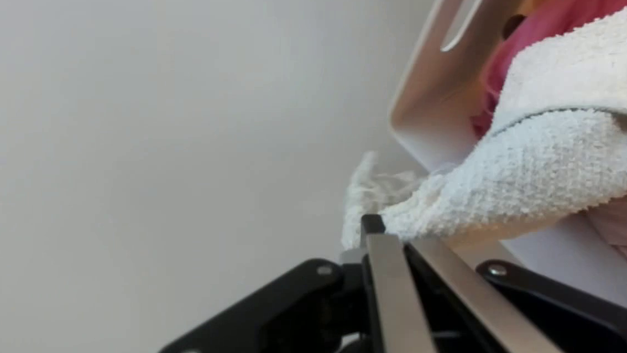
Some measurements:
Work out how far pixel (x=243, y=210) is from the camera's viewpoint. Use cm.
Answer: roughly 56.7 cm
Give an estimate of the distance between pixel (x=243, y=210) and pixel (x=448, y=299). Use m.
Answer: roughly 0.480 m
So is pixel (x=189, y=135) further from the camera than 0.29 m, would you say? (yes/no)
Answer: yes
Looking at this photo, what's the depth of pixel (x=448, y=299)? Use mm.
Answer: roughly 106 mm
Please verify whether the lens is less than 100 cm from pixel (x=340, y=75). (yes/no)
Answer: yes
